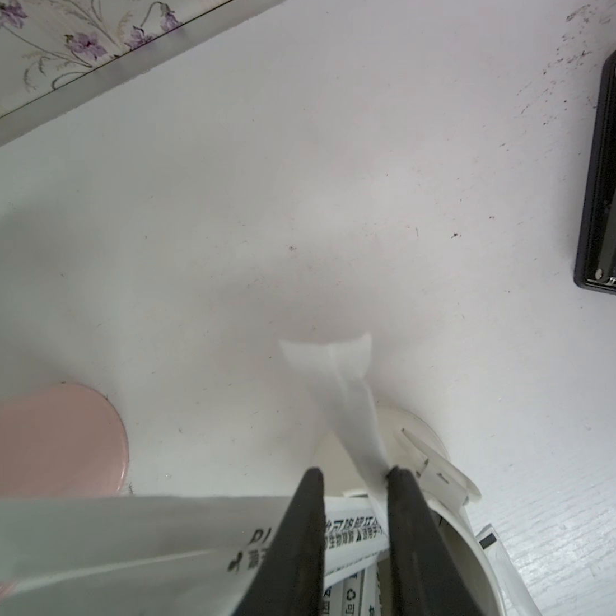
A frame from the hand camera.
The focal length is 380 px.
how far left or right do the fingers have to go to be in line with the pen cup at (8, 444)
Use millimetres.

Left 178 mm.

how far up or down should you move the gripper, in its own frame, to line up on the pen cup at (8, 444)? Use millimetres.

Down 68 mm.

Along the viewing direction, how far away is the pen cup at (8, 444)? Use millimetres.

Around 188 mm.

